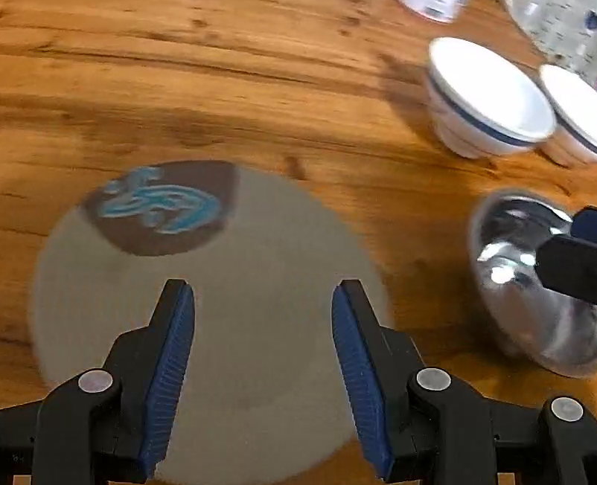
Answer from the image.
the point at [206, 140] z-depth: 0.270 metres
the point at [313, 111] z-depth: 0.317 metres
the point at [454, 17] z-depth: 0.494 metres
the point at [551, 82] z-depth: 0.371 metres
